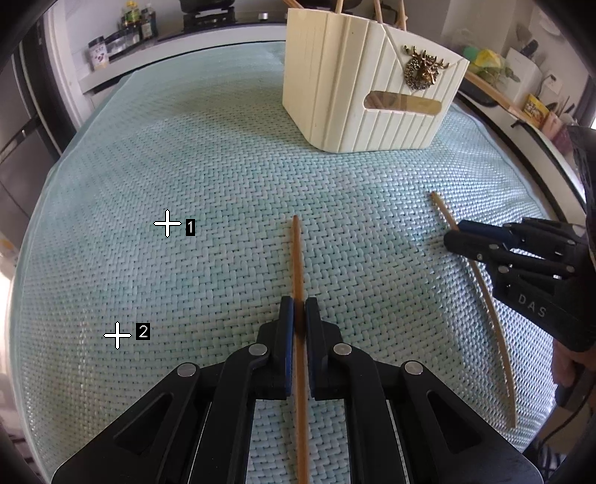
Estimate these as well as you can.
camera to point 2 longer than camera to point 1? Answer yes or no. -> No
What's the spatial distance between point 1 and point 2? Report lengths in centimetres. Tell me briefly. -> roughly 8.9 centimeters
